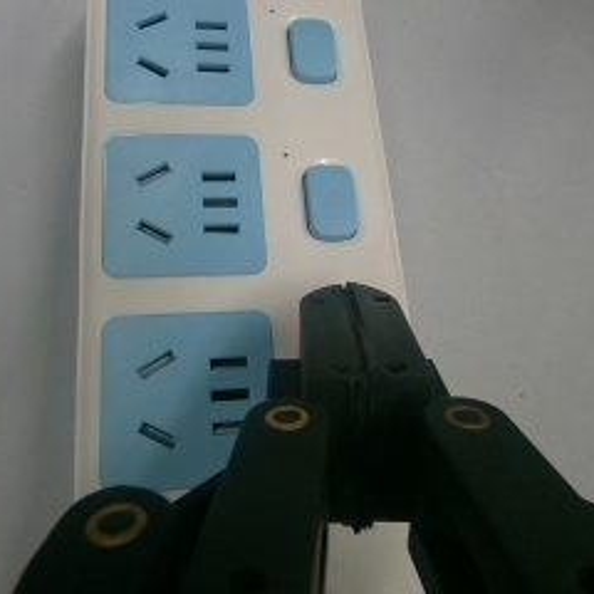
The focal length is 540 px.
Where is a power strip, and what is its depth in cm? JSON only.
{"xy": [238, 204], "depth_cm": 11.7}
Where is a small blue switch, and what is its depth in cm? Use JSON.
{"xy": [332, 219], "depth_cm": 11.9}
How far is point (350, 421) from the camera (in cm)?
7.7
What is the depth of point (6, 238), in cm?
13.8
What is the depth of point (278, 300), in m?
0.113
